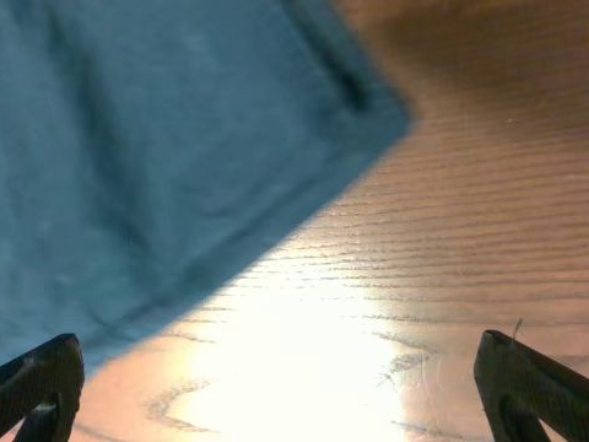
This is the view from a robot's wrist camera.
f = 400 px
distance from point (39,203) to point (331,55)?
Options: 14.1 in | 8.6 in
8.6 in
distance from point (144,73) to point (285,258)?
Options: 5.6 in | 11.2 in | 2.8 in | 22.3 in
5.6 in
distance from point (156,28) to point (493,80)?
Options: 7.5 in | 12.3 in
7.5 in
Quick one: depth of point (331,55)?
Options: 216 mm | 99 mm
216 mm
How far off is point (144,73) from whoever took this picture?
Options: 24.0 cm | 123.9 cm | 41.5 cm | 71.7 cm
24.0 cm
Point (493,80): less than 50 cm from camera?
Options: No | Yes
Yes
